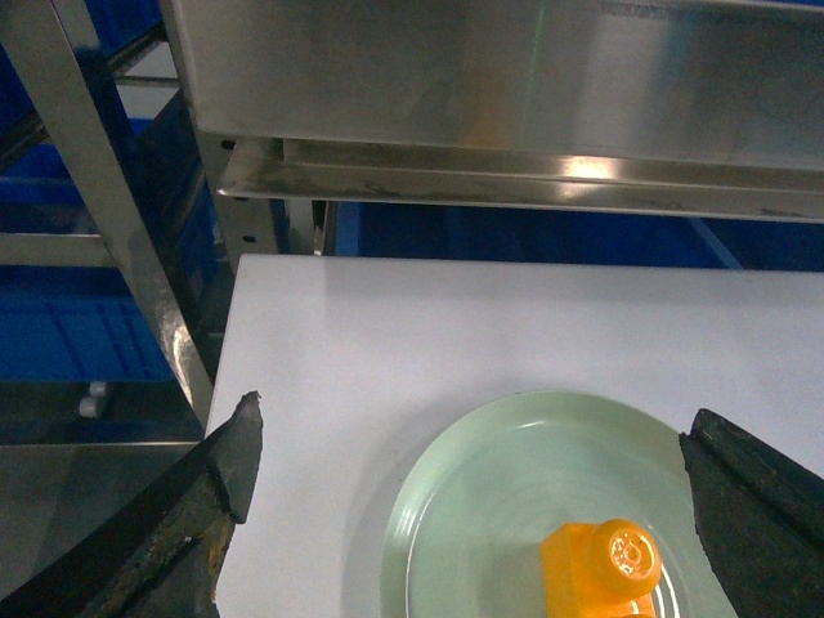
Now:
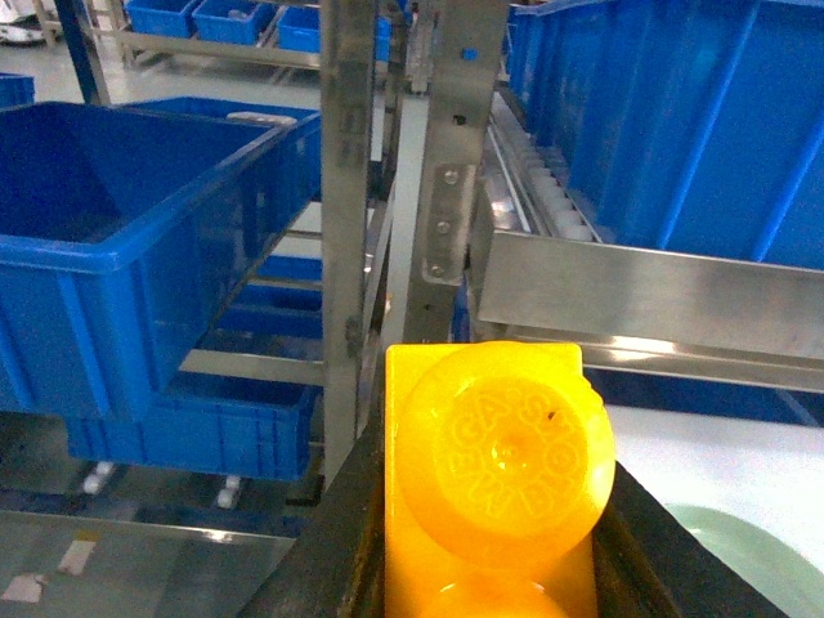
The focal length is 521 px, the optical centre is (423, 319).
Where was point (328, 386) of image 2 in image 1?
[124, 269]
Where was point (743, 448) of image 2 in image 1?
[643, 305]
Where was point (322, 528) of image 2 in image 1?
on the gripper
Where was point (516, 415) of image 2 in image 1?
moved
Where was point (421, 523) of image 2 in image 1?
moved
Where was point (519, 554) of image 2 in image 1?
moved
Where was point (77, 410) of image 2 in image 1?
out of view
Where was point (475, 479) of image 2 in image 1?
moved
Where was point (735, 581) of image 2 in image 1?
on the gripper
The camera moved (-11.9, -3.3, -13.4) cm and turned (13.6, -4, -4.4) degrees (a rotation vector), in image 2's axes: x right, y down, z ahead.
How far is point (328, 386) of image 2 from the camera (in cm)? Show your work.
Match in image 1: (124, 269)
Lens distortion: small
With the camera's turn undone = (124, 269) rotated by (-13.6, 4, 4.4) degrees = (170, 372)
Disparity in x = 170 − 328 = -158 px
Pixels from centre = 170 − 423 = -253 px
Depth = (focal length × move right − pixels from centre × move ahead) / disparity = (521 × (-11.9) − (-253) × (-13.4)) / (-158) = (-6199.9 − 3390.2) / (-158) = -9590.1 / (-158) = 60.7 cm
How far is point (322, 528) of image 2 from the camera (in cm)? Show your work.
Match in image 1: it moves with the camera, so can't triangulate
Depth ≈ 6.5 cm
